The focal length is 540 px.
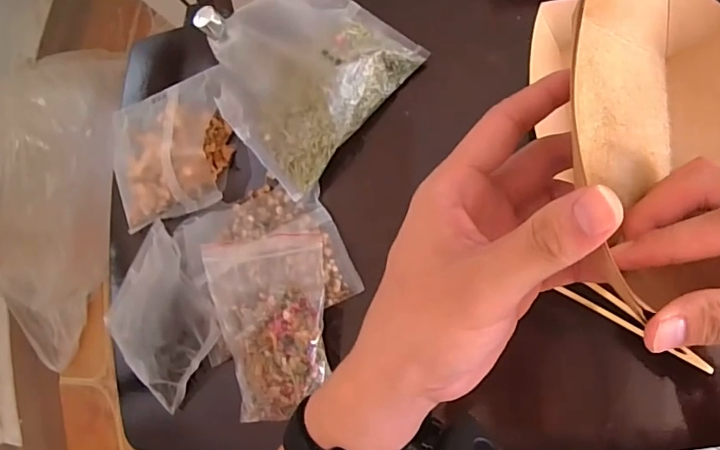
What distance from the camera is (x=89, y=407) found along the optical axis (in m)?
1.26

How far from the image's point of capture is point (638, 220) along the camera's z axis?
0.19 meters

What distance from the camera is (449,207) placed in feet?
0.66

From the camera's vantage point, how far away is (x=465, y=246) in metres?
0.20

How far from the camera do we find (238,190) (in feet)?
1.52

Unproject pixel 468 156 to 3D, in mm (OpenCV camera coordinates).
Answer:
(42, -27, 208)

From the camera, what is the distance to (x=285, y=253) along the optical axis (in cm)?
41.2

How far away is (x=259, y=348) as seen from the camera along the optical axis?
0.39 metres

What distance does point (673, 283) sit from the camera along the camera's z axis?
0.677 feet

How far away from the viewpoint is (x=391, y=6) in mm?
433
